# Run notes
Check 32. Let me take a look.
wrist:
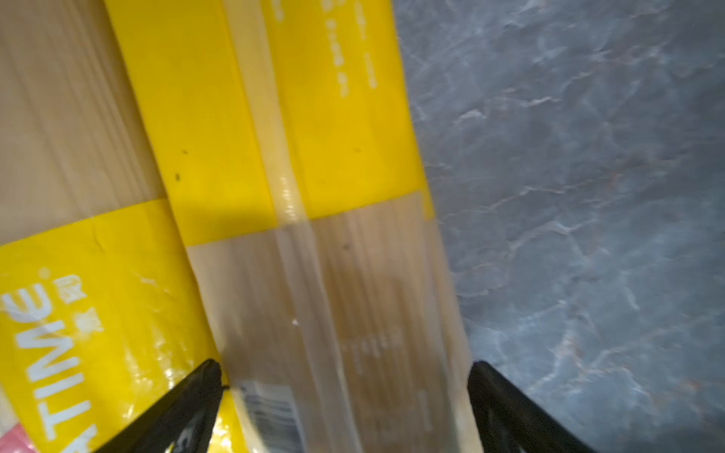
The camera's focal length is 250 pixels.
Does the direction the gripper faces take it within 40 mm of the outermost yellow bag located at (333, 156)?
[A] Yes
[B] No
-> B
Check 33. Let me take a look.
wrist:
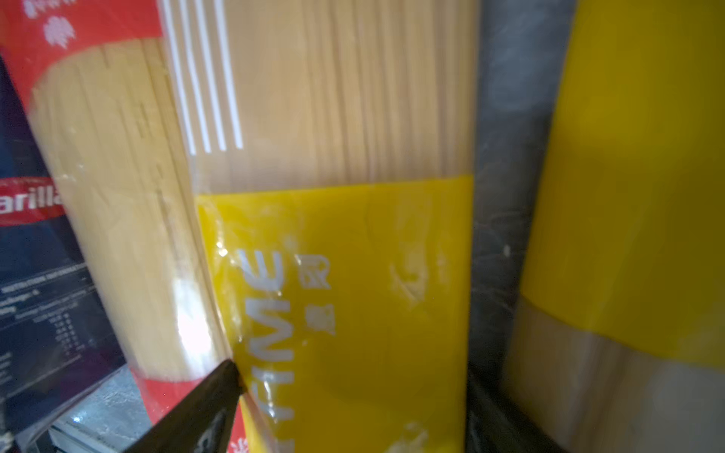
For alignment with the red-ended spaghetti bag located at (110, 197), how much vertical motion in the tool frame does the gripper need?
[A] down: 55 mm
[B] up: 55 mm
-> B
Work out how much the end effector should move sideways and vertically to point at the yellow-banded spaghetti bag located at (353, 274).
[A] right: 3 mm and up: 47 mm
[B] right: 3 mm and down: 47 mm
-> A
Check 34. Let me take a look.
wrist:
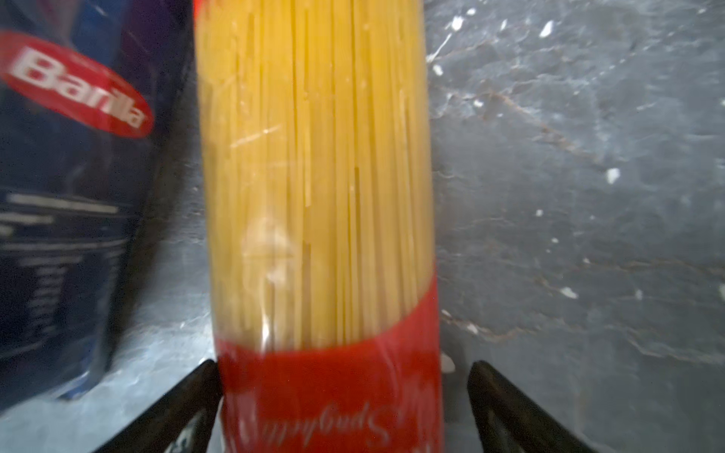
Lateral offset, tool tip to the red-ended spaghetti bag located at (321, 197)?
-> Left: 6 mm
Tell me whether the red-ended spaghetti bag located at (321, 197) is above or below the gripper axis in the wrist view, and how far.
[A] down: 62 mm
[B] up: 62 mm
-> B
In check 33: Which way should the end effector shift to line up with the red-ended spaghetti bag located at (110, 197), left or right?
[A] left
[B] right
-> A
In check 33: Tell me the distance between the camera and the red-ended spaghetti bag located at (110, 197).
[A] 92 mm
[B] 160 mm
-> A
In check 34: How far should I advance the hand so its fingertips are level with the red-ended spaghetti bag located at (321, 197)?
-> 6 mm
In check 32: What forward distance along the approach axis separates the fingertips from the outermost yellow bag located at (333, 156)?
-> 14 mm
